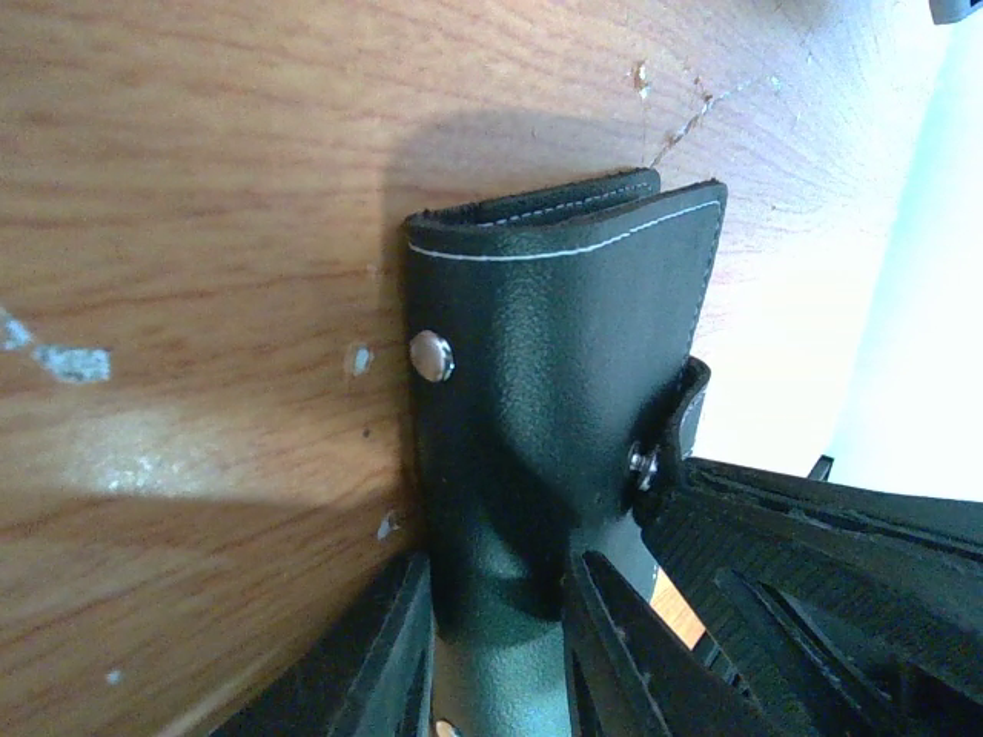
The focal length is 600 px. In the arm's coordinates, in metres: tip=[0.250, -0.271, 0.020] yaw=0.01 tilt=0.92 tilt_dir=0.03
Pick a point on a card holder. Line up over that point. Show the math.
Card holder: pixel (553, 399)
Going straight down, the gripper lands at: (495, 590)
Gap right in the image ≈ 0.004 m
Gap up in the image ≈ 0.034 m
Image right, in the arm's axes = (cos(yaw), sin(yaw)) = (cos(0.01), sin(0.01)) = (1.000, 0.010)
Image up, in the arm's axes = (-sin(yaw), cos(yaw)) = (-0.010, 1.000)
Move = gap right × image right + gap up × image up = 0.004 × (1.000, 0.010) + 0.034 × (-0.010, 1.000) = (0.004, 0.034) m
Goal = tip + move = (0.250, -0.271) + (0.004, 0.034) = (0.254, -0.237) m
Distance to move = √(0.004² + 0.034²) = 0.034 m
Lined up before the move (within 0.02 m)? 0.034 ≥ 0.02, so no
